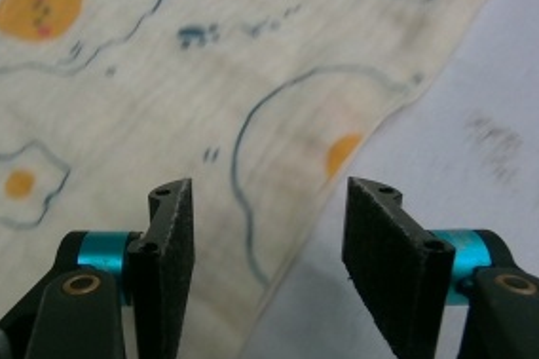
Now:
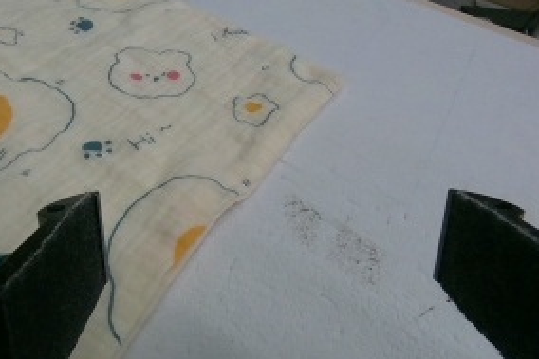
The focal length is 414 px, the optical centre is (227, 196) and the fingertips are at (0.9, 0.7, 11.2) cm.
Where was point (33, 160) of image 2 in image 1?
[117, 54]
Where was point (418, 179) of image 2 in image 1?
out of view
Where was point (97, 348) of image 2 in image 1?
[240, 292]
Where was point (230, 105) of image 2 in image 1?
out of view
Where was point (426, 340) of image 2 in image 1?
out of view
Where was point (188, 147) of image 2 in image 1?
[330, 31]
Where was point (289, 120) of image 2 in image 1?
out of view
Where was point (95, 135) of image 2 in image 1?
[195, 18]
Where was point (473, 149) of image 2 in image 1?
out of view
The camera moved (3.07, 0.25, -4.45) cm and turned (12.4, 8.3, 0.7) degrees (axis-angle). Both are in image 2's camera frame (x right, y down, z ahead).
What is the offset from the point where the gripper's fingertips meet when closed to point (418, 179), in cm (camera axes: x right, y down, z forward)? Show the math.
In image 1: out of view, so can't triangulate
Depth by eye: about 21.5 cm
Right of the camera = (x - centre x) * depth / focal length = (418 - 227) * 21.5 / 414 = 9.9 cm
Down from the camera = (y - centre y) * depth / focal length = (179 - 196) * 21.5 / 414 = -0.9 cm
Offset = (right, down, depth) - fingertips = (9.9, -0.9, 21.5) - (0.9, 0.7, 11.2) = (9.0, -1.6, 10.3) cm
Between the fingers? no
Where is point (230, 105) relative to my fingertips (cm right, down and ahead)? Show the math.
In image 1: out of view, so can't triangulate
Depth by eye: about 23.7 cm
Right of the camera = (x - centre x) * depth / focal length = (230 - 227) * 23.7 / 414 = 0.2 cm
Down from the camera = (y - centre y) * depth / focal length = (105 - 196) * 23.7 / 414 = -5.2 cm
Offset = (right, down, depth) - fingertips = (0.2, -5.2, 23.7) - (0.9, 0.7, 11.2) = (-0.7, -5.9, 12.5) cm
Between the fingers? no
